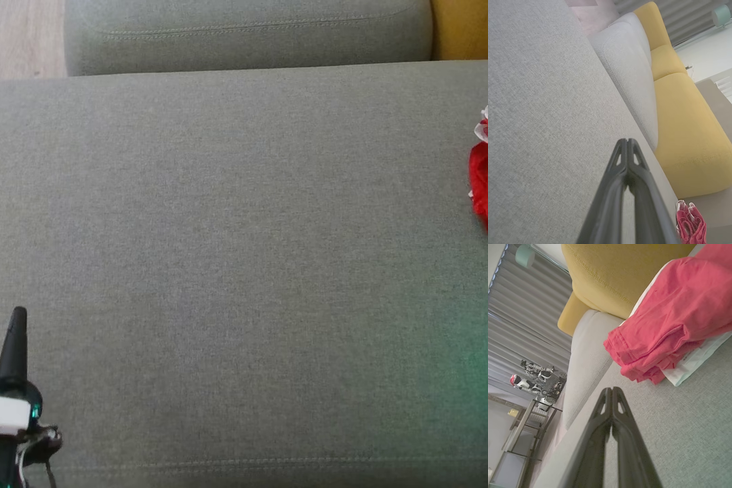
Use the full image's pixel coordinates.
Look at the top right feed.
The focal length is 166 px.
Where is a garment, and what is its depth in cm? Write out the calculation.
Pixel: (690, 223)
Opposite edges: (676, 222), (704, 221)
Size in pixels = √((704 − 676)² + (222 − 221)²) = 28 px
True size ≈ 7.9 cm
Distance = focal length × true size ÷ size in pixels = 166 × 7.9 ÷ 28 = 46.8 cm
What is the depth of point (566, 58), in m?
0.26
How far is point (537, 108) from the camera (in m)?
0.18
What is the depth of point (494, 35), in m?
0.16
